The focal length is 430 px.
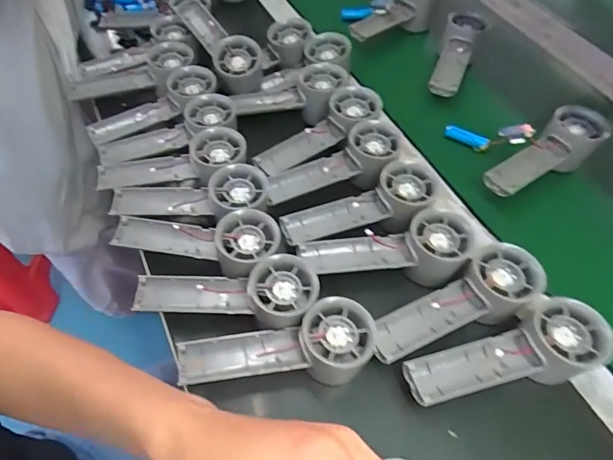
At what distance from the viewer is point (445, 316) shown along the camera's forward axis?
0.398 meters

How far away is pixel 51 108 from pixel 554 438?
610 millimetres

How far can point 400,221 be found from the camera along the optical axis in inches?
16.92

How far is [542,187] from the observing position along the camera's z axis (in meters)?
0.550

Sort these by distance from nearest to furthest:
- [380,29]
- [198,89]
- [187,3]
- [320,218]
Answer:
1. [320,218]
2. [198,89]
3. [187,3]
4. [380,29]

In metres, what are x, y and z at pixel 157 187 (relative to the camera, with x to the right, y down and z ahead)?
(-0.155, -0.045, 0.432)

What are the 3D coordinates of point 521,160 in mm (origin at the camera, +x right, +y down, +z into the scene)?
(237, -77, 502)

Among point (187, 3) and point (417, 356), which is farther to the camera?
point (187, 3)

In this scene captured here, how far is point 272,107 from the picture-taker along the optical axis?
522mm

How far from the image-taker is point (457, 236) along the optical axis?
41.2 centimetres

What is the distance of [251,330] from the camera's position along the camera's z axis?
1.181 ft

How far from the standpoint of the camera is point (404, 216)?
42.6cm

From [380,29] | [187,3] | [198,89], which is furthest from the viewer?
[380,29]

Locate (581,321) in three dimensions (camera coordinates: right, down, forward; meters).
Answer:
(0.223, 0.075, 0.374)

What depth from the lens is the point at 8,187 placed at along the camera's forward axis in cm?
54.4

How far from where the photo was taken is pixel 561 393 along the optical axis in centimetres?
38.5

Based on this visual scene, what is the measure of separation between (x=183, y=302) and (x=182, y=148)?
0.595 ft

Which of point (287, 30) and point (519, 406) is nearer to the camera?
point (519, 406)

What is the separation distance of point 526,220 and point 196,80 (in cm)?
43.4

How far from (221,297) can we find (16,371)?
0.162 meters

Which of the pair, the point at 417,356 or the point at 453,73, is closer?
the point at 417,356

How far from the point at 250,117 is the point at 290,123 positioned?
5.5 centimetres

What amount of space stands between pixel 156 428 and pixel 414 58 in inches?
26.56
